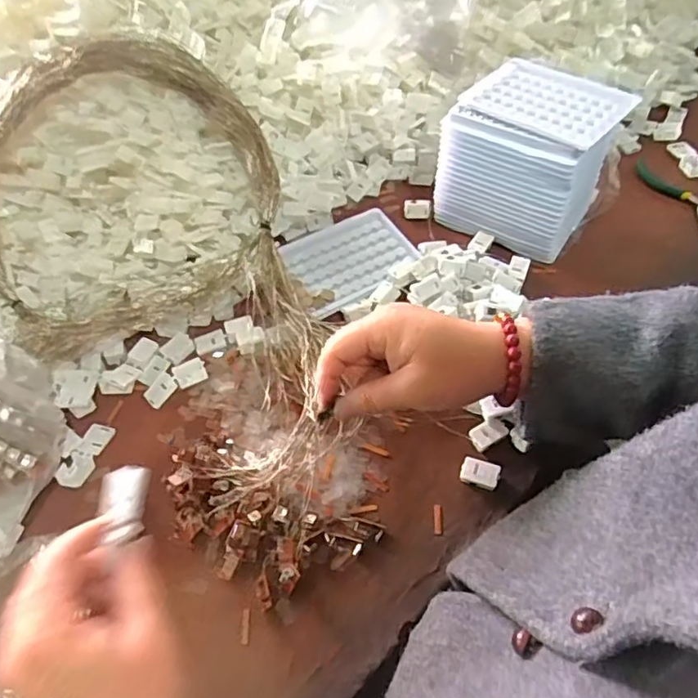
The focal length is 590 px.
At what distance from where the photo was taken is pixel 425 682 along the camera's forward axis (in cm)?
28.9

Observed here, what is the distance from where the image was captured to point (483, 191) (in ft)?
1.84

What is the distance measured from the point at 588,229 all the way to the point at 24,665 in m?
0.56

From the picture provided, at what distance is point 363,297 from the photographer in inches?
21.54

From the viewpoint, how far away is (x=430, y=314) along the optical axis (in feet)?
1.17

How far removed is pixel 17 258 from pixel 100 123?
0.15 metres

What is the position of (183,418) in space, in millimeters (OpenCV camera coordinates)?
(-138, 58, 496)

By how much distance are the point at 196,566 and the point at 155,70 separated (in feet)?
1.57

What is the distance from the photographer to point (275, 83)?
2.165 ft

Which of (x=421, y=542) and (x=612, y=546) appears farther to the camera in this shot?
(x=421, y=542)

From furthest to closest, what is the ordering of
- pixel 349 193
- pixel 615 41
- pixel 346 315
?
pixel 615 41 → pixel 349 193 → pixel 346 315

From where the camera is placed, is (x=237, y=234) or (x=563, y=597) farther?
(x=237, y=234)

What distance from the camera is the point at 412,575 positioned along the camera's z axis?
39.7 centimetres

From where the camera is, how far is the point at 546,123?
1.680 feet

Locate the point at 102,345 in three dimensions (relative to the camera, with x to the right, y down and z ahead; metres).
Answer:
(-0.217, -0.003, 0.530)

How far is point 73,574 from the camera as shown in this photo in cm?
28.2

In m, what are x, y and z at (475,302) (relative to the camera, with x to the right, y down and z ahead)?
(0.106, -0.039, 0.494)

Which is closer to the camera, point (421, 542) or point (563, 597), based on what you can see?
point (563, 597)

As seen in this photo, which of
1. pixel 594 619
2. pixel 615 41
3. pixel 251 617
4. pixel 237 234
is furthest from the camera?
pixel 615 41

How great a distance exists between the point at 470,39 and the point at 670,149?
26.6 centimetres

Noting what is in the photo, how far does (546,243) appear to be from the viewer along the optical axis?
554mm

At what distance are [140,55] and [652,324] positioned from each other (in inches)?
21.08

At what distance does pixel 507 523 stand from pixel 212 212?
399 millimetres
